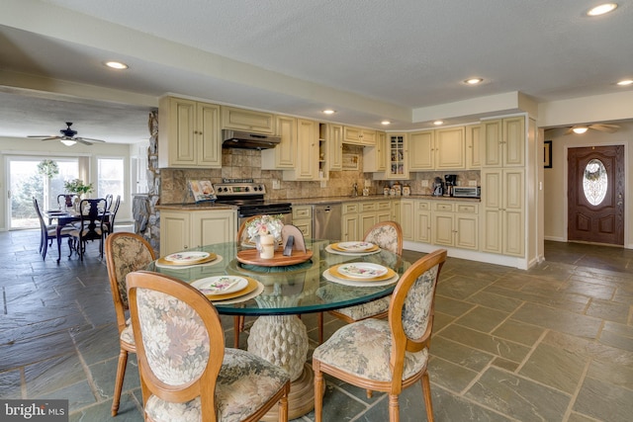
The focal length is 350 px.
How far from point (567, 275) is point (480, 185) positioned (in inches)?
71.8

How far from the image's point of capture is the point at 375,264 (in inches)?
73.9

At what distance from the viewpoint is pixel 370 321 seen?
1761mm

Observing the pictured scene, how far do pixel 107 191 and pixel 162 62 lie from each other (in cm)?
837

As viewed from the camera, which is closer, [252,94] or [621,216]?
[252,94]

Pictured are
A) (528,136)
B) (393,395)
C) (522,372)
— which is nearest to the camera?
(393,395)

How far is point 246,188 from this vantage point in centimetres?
483

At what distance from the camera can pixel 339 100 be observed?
4.32m

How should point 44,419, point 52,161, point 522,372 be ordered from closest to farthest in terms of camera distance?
point 44,419
point 522,372
point 52,161

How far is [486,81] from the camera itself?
3922 mm

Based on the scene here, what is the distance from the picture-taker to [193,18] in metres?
2.44

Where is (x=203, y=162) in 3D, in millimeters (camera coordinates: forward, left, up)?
(4121, 1341, 574)

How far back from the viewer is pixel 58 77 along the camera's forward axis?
128 inches

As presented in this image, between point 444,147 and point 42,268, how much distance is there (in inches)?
246

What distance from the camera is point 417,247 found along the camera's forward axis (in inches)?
241

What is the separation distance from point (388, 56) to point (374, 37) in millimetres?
464

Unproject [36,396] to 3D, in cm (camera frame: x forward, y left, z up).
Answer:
(194, 156, -104)

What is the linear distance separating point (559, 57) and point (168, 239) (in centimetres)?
435

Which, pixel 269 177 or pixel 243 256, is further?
pixel 269 177

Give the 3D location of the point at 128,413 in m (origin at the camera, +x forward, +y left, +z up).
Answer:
(1.78, 0.96, -1.04)

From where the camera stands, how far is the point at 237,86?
3.44 metres

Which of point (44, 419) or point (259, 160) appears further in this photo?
point (259, 160)

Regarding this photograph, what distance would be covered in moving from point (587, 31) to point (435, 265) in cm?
256
